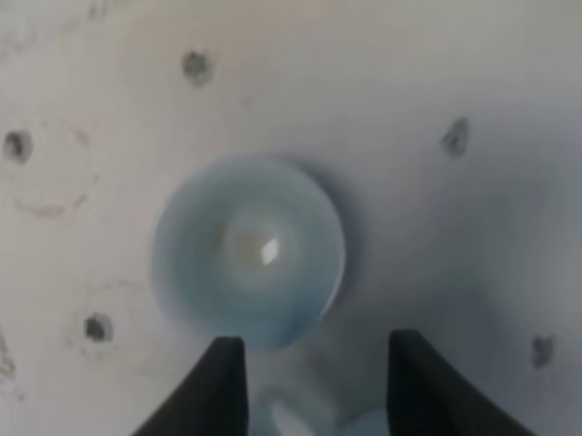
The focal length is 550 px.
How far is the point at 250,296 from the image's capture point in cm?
19.2

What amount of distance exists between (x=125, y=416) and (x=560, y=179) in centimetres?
17.9

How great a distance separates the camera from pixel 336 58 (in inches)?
7.67

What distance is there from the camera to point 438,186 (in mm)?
199

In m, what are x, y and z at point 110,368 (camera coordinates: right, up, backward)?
(-0.067, -0.055, -0.204)

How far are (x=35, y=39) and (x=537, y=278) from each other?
0.649ft

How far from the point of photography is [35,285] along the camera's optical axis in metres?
0.20

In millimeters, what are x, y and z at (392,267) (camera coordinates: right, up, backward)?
(36, -17, -201)

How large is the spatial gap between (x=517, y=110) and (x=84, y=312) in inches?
6.74

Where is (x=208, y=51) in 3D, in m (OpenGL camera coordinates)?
(-0.030, 0.059, -0.195)

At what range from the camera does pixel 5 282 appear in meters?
0.20

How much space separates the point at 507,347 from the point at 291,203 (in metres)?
0.10

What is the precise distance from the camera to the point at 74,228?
20.1cm

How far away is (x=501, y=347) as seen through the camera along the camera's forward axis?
0.668 feet

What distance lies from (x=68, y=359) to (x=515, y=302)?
6.45 inches

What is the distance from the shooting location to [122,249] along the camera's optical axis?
0.20 meters

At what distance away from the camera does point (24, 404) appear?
0.20m
